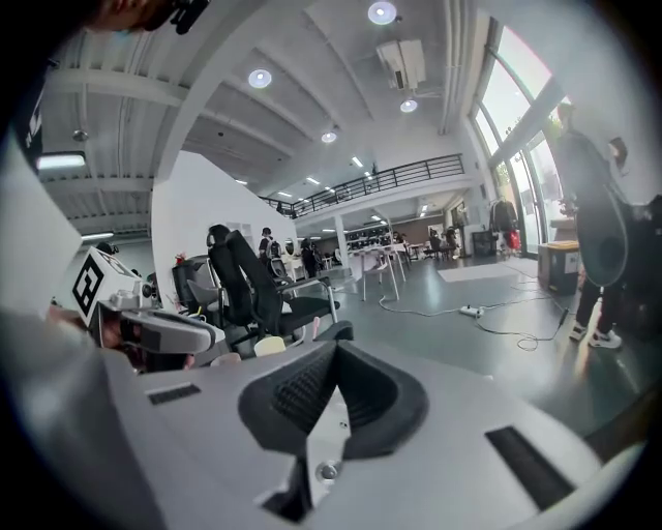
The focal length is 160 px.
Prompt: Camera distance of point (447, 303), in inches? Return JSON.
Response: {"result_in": 61.9}

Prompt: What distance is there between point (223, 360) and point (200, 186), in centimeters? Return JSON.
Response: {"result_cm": 375.6}

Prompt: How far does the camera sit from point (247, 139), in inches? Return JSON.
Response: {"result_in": 166.6}

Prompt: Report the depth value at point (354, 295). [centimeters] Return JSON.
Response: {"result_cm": 265.8}

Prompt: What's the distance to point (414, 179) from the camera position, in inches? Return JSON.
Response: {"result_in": 187.9}

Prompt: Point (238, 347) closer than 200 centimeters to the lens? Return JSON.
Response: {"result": true}

